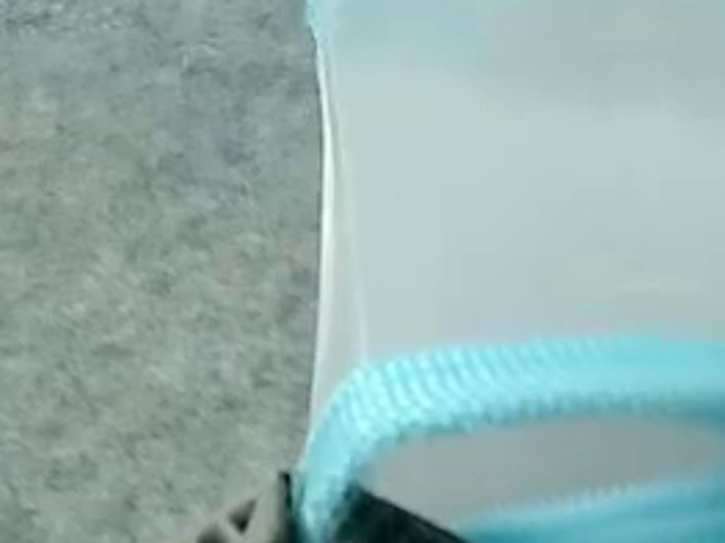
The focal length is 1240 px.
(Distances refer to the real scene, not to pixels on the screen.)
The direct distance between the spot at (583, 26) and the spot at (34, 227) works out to 13 centimetres.
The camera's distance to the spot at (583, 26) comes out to 29 centimetres.
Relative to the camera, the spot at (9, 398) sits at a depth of 26 centimetres.
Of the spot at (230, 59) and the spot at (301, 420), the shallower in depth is the spot at (301, 420).
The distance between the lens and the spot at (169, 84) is 31 centimetres.
